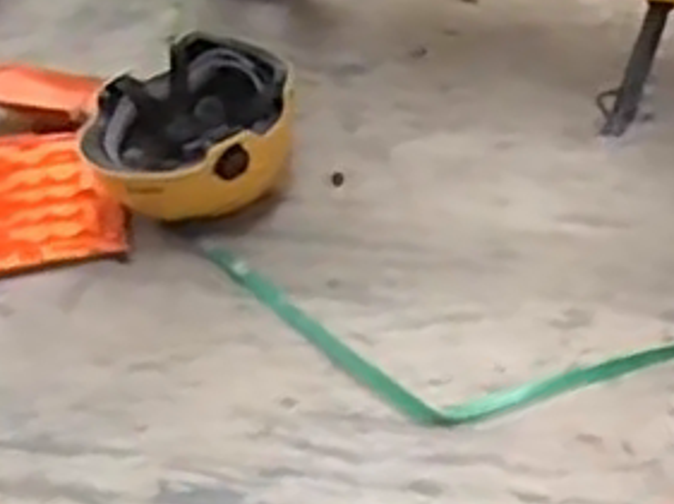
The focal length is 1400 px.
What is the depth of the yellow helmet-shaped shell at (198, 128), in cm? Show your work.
Edges: (77, 137), (293, 137)
Physical span ≈ 24.7 cm
Apparent span = 293 - 77 = 216 px
Distance = focal length · physical span / apparent span = 1400 · 24.7 / 216 = 160.1 cm
